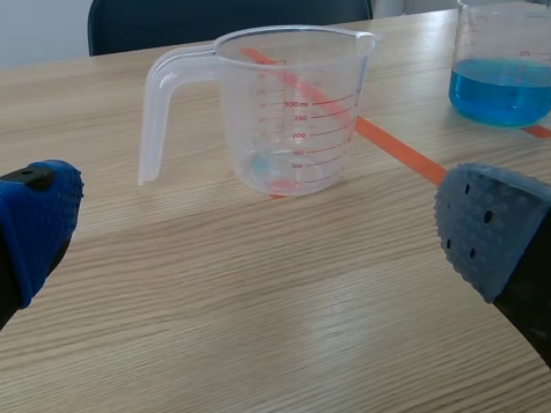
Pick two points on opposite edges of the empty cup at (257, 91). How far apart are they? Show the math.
Real span ≈ 10.3 cm
Edges: (249, 183), (263, 27)
Apparent span = √((263 − 249)² + (183 − 27)²) = 157 px
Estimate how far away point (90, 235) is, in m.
0.257
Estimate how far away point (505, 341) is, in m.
0.181
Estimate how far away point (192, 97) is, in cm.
44.1
